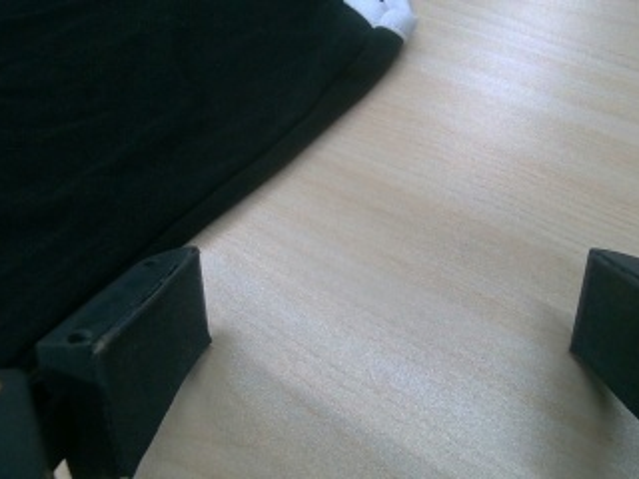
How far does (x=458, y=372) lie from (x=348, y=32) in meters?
0.129

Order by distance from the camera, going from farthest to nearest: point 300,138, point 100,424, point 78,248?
point 300,138 → point 78,248 → point 100,424

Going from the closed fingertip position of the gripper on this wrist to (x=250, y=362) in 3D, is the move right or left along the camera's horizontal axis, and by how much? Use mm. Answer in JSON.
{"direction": "left", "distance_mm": 32}

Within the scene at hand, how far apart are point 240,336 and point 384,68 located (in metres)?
0.109

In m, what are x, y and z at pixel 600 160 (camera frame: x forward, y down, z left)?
(0.130, -0.025, -0.088)

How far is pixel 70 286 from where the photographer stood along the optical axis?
11.1cm

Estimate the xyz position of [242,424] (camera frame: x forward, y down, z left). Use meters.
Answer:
(0.093, 0.039, 0.016)

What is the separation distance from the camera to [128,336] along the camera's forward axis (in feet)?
0.209

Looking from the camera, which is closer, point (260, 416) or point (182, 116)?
point (260, 416)

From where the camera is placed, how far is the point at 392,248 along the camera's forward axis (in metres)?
0.116

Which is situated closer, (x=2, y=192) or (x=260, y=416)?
(x=260, y=416)

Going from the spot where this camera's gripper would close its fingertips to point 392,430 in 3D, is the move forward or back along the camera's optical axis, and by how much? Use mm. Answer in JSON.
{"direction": "back", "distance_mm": 21}

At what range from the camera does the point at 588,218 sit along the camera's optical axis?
0.387 feet

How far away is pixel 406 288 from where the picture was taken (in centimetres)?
10.9

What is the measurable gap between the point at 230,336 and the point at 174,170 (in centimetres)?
5.5

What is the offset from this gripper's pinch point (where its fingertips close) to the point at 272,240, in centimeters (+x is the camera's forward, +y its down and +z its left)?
(0.7, -0.6, 2.9)

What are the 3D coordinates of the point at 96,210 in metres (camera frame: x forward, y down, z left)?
(0.124, -0.008, 0.061)

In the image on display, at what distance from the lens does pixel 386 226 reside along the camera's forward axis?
12.0cm

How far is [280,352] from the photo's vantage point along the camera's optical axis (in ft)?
0.333

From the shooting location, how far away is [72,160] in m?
0.135

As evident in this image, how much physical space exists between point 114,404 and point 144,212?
7.2cm

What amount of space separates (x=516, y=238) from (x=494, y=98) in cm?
5.9

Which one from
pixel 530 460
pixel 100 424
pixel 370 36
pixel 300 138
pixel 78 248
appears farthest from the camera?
pixel 370 36

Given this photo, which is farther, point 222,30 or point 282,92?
point 222,30

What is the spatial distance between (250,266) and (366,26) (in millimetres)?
107

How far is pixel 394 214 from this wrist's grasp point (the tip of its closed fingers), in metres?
0.018

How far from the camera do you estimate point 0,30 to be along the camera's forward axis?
17.6 cm
